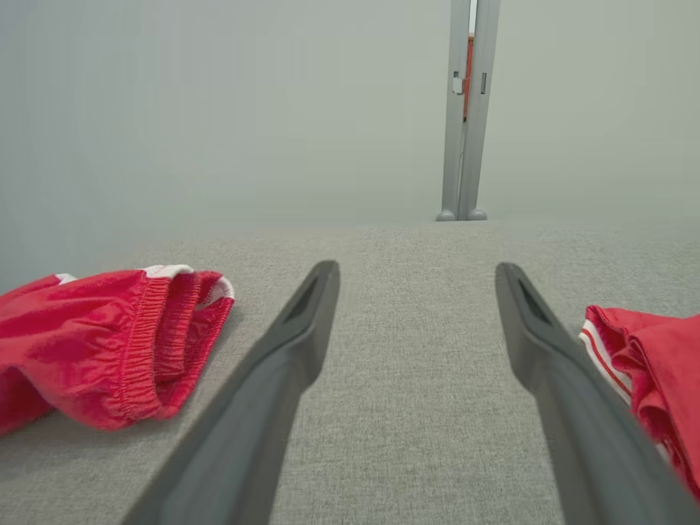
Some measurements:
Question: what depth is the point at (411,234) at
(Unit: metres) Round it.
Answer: approx. 0.41 m

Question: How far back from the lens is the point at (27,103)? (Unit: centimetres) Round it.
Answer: approx. 68 cm

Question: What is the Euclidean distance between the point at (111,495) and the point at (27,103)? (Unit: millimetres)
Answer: approx. 734 mm

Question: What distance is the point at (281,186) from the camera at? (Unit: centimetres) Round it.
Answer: approx. 74 cm

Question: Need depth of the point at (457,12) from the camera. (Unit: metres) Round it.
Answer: approx. 0.58 m

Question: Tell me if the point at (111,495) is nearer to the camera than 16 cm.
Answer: no

